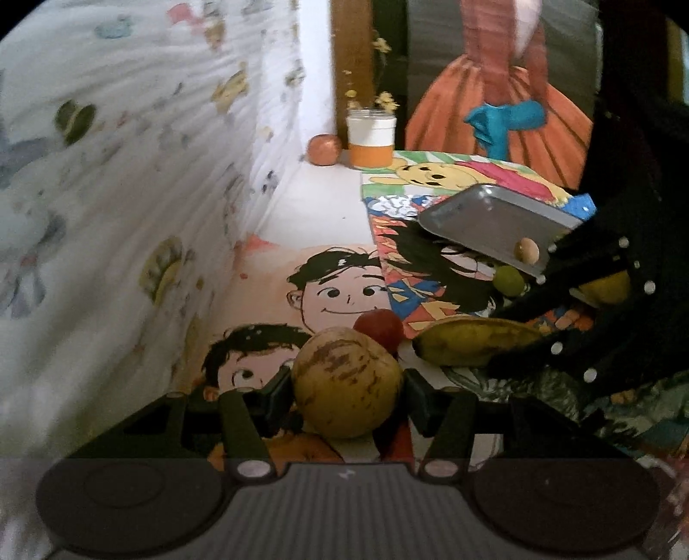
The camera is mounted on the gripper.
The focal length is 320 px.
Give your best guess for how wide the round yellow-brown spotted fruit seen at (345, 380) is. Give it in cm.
roughly 4.8 cm
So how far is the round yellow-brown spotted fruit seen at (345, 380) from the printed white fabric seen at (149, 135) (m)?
Best guess: 0.131 m.
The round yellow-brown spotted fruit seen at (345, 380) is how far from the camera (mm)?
About 125 mm from the camera.
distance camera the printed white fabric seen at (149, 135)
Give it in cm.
It's about 10.1 cm away.
